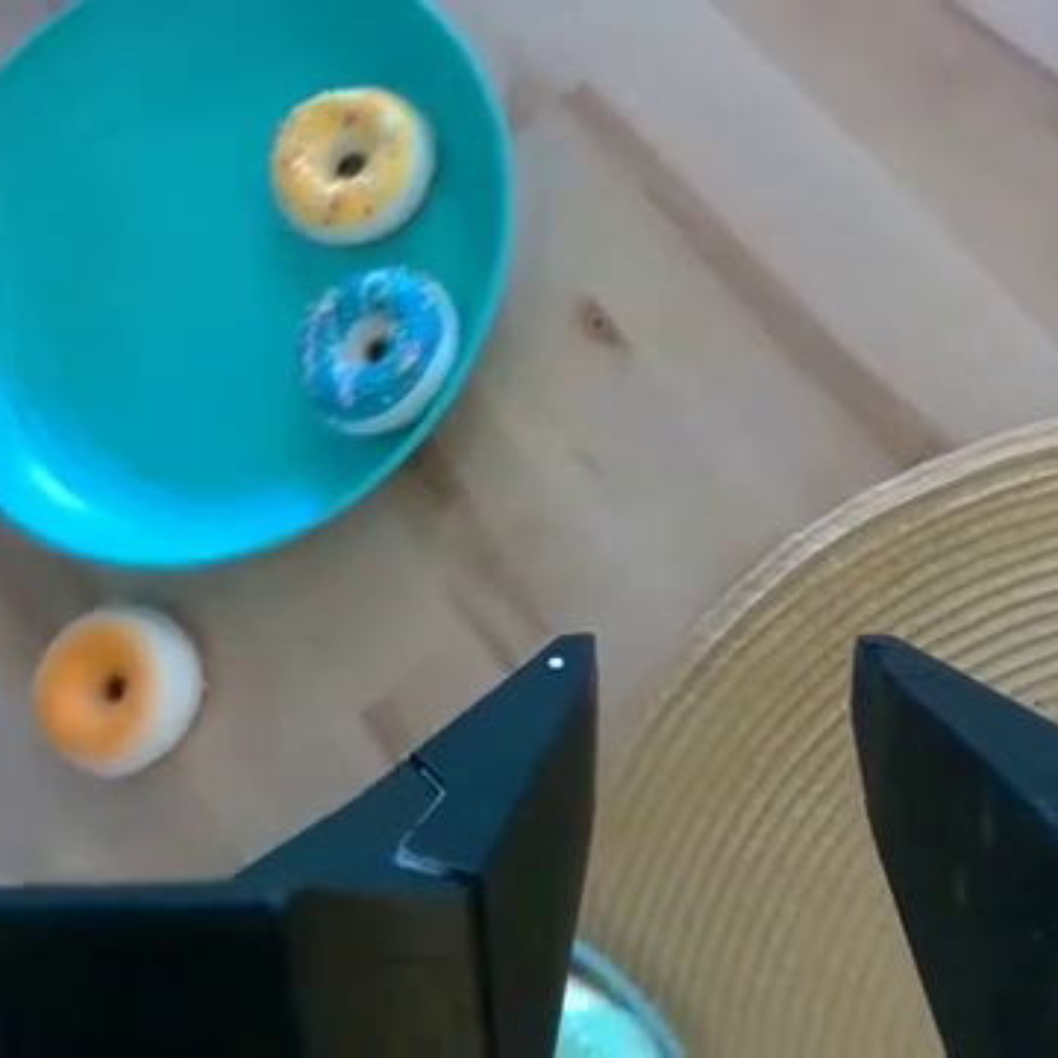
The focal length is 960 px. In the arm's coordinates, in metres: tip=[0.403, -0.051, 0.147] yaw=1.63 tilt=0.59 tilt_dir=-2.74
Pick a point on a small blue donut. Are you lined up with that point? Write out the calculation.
Small blue donut: at (371, 342)
Where the gripper would land: (820, 709)
Error right in the image ~ -0.121 m
Error up in the image ~ 0.102 m
Image right, in the arm's axes = (cos(yaw), sin(yaw)) = (cos(1.63), sin(1.63)) = (-0.059, 0.998)
Image up, in the arm's axes = (-sin(yaw), cos(yaw)) = (-0.998, -0.059)
Move = error right * image right + error up * image up = -0.121 * (-0.059, 0.998) + 0.102 * (-0.998, -0.059) = (-0.095, -0.127) m
Goal = tip + move = (0.403, -0.051) + (-0.095, -0.127) = (0.308, -0.178) m
Length of the move = sqrt((-0.095)**2 + (-0.127)**2) = 0.159 m
Lined up (within 0.02 m)? 0.159 >= 0.02, so no
